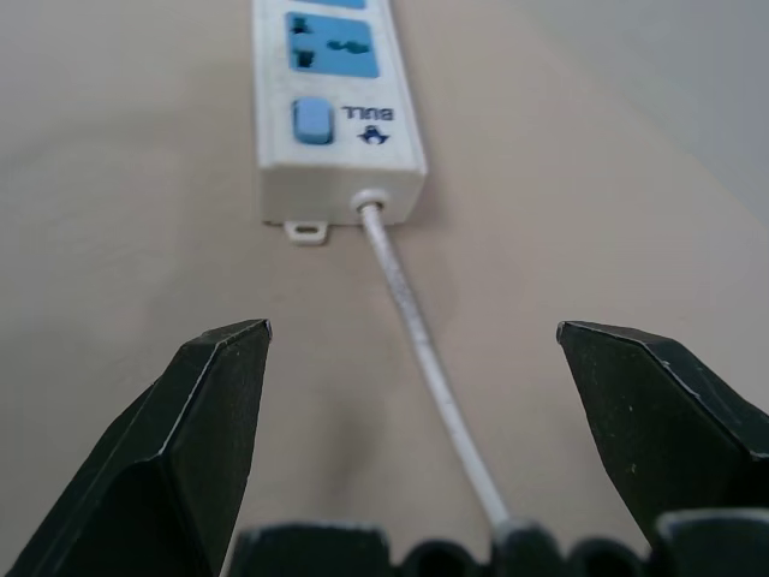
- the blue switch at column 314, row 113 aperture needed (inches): 0.5
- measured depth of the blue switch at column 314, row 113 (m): 0.160
